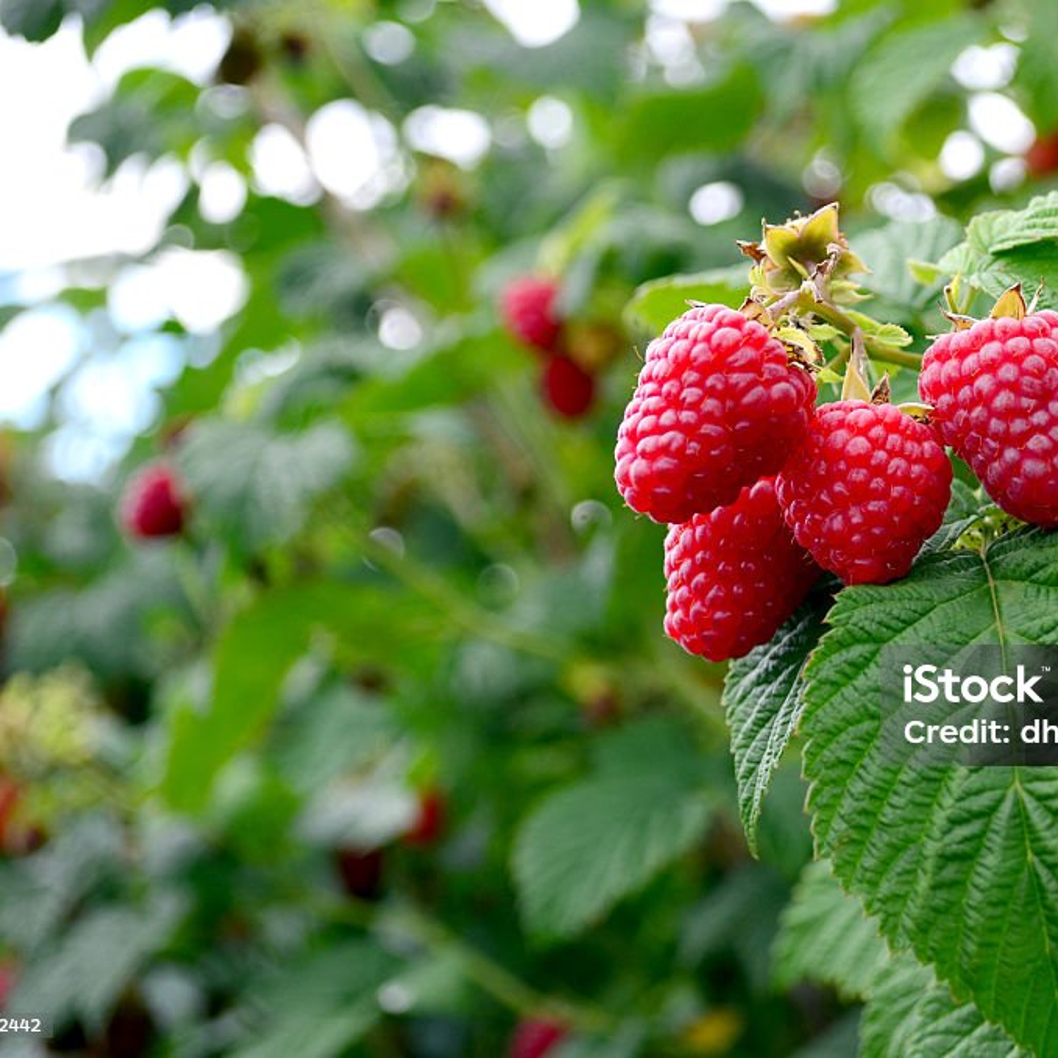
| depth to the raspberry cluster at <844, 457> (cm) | 18.7 |
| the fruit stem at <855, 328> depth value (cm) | 20.3 |
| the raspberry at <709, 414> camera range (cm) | 18.7 |
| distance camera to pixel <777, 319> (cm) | 19.9 |
